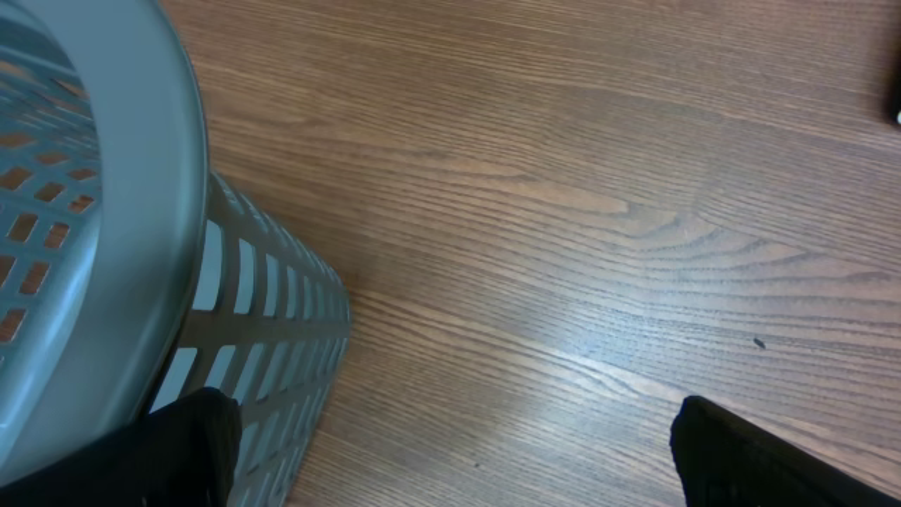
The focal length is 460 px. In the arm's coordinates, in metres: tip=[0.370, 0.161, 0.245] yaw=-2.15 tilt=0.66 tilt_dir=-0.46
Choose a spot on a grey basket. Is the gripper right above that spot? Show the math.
Grey basket: at (151, 268)
Where the gripper would land: (480, 366)
Error right in the picture ≈ -0.050 m
Error up in the picture ≈ 0.027 m
Picture right, in the arm's axes = (cos(yaw), sin(yaw)) = (cos(-2.15), sin(-2.15)) = (-0.547, -0.837)
Picture up, in the arm's axes = (-sin(yaw), cos(yaw)) = (0.837, -0.547)
Move = error right × picture right + error up × picture up = -0.050 × (-0.547, -0.837) + 0.027 × (0.837, -0.547) = (0.050, 0.027) m
New position = tip + move = (0.370, 0.161) + (0.050, 0.027) = (0.420, 0.188) m
Distance to move = √(0.050² + 0.027²) = 0.057 m
Lined up (within 0.02 m)? 0.057 ≥ 0.02, so no
